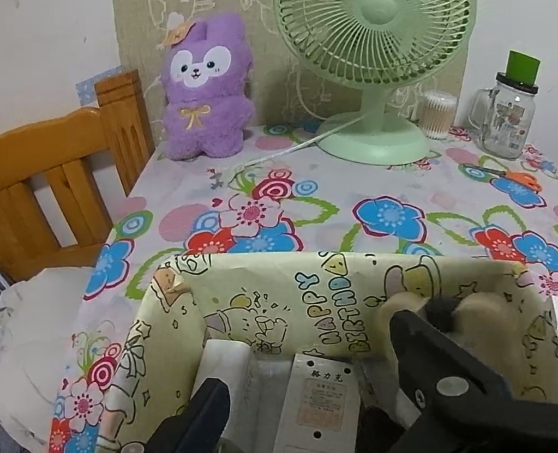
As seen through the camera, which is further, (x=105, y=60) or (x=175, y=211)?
(x=105, y=60)

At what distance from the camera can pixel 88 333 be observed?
0.830 ft

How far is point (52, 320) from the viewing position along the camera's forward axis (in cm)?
34.8

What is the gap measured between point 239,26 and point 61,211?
0.490m

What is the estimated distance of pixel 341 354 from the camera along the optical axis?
18.9 cm

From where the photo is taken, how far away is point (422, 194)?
37.2 cm

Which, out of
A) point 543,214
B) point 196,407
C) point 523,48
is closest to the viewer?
point 196,407

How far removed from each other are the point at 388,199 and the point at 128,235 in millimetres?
296

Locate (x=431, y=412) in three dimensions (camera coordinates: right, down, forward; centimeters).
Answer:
(3.1, 3.9, 5.7)

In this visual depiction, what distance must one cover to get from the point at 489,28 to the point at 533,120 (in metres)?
0.245

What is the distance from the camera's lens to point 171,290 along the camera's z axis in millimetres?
160

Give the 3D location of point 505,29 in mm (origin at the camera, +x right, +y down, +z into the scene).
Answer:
(384, -401, 444)

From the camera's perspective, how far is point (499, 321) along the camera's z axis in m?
0.108

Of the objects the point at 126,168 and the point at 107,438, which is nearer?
the point at 107,438

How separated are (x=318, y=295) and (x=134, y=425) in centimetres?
10.7

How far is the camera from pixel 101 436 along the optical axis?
0.094 m

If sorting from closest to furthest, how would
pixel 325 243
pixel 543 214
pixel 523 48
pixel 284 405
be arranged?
pixel 284 405, pixel 325 243, pixel 543 214, pixel 523 48

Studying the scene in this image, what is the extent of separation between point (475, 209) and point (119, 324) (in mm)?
393

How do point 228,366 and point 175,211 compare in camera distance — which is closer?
point 228,366

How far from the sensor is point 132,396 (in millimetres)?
115

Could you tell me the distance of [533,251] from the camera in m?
0.284

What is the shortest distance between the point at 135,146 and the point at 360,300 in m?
0.493

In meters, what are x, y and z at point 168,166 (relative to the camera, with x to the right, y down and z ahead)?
(-0.166, -0.093, 0.479)
